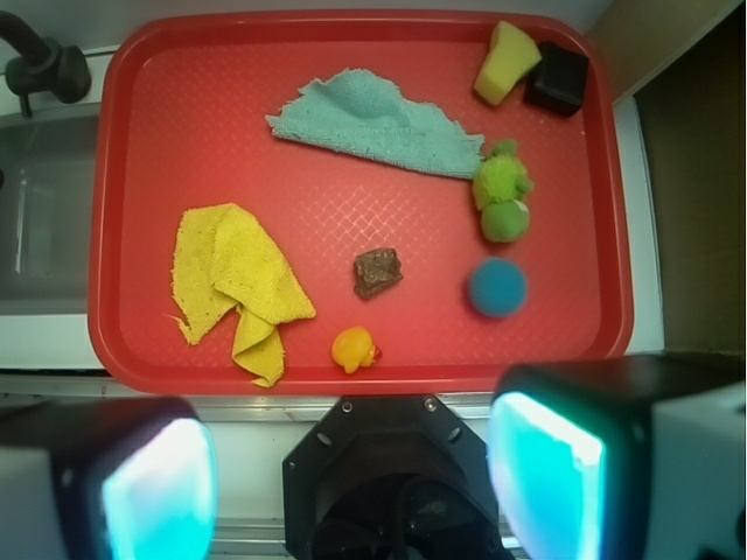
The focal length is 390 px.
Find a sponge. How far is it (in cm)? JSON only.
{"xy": [505, 62], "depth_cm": 28.8}
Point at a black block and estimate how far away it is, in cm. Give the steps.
Position in the image: (557, 81)
Opposite edges: (548, 110), (569, 51)
Size in the image = √((569 - 548)² + (110 - 51)²) = 63 px
Real size ≈ 5.0 cm
Depth = focal length × real size / size in the image = 390 × 5.0 / 63 = 31.0 cm
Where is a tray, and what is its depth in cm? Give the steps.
Position in the image: (350, 373)
Opposite edges: (94, 205), (621, 199)
Size in the image = √((621 - 94)² + (205 - 199)²) = 527 px
Real size ≈ 40.8 cm
Depth = focal length × real size / size in the image = 390 × 40.8 / 527 = 30.2 cm
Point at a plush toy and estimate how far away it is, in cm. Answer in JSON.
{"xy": [503, 196], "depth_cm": 27.0}
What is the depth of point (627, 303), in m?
0.286
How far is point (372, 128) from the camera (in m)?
0.303
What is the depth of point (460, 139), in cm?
30.3
